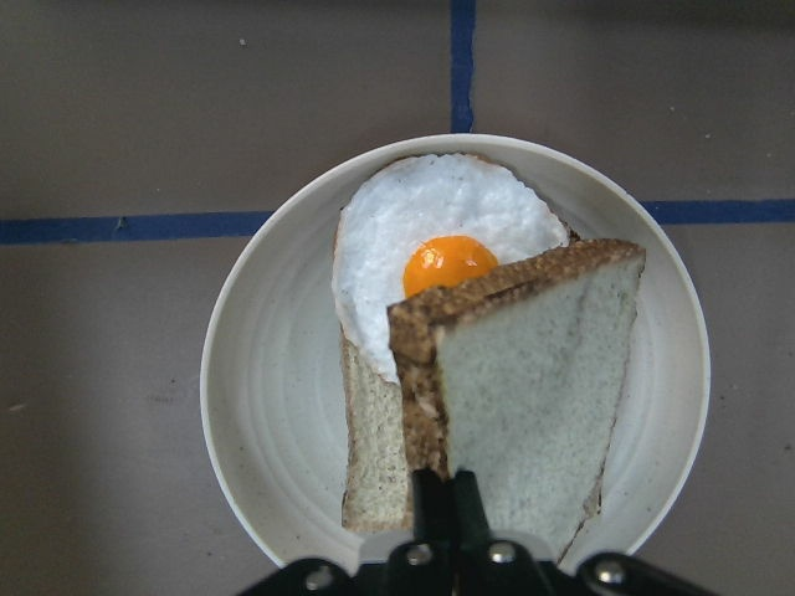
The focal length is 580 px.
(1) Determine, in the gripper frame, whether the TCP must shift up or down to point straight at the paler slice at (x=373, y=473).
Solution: Down.
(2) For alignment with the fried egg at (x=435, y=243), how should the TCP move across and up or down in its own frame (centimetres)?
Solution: Right: 0.1 centimetres, then up: 7.1 centimetres.
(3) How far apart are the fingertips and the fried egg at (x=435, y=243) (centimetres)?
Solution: About 9.2 centimetres.
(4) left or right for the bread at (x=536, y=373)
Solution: Right.
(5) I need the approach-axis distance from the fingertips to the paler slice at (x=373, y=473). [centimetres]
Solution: About 7.2 centimetres.
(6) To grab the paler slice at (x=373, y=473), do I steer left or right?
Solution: Left.
